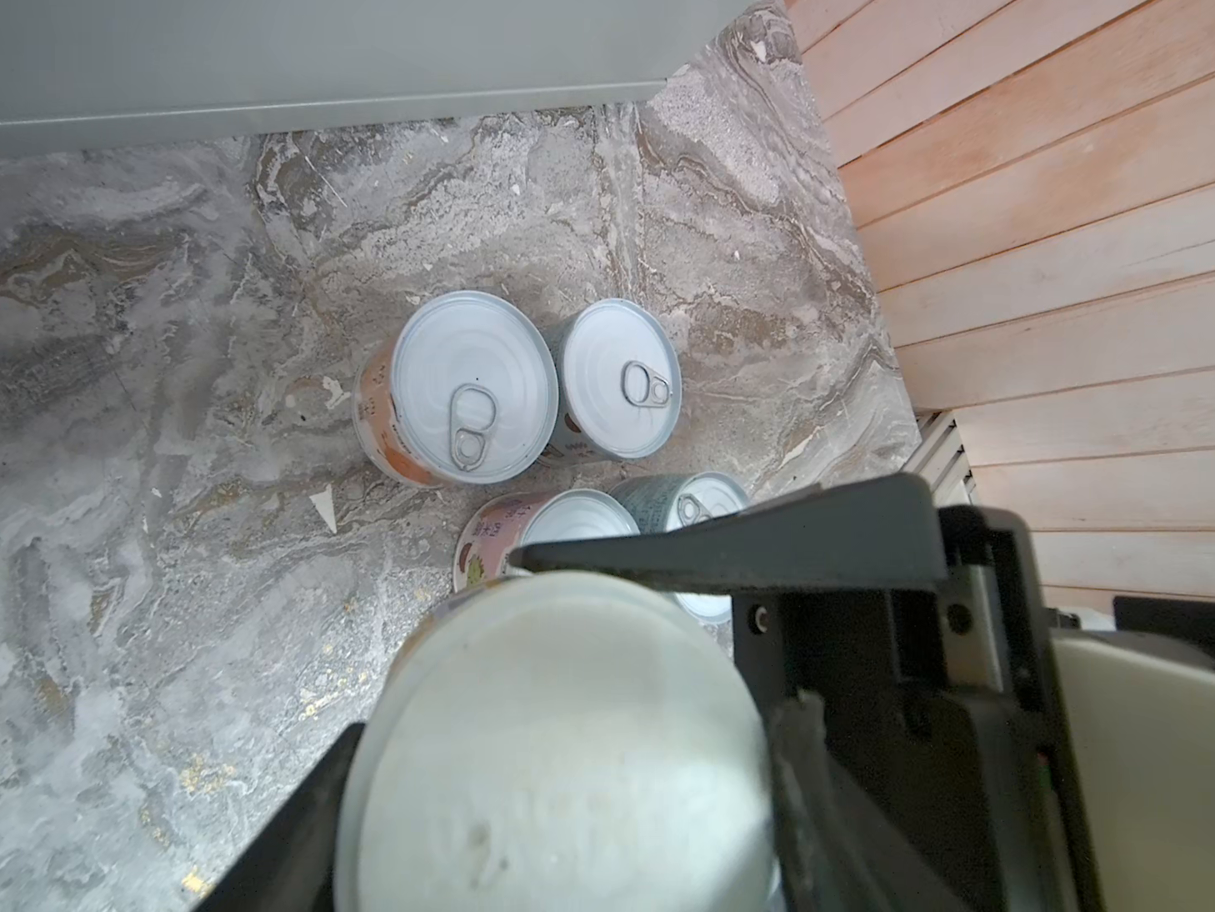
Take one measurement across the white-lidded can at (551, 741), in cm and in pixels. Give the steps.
Actual size: about 5.9 cm
Opposite edges: (360, 741), (765, 741)
Apparent size = 765 - 360 = 405 px
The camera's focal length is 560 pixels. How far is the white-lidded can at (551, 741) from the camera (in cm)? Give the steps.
Distance = focal length * actual size / apparent size = 560 * 5.9 / 405 = 8.2 cm
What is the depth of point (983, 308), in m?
0.57
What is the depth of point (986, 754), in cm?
9.8
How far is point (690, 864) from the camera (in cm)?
8.0
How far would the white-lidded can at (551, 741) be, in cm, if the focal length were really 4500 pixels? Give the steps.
Distance = focal length * actual size / apparent size = 4500 * 5.9 / 405 = 65.6 cm
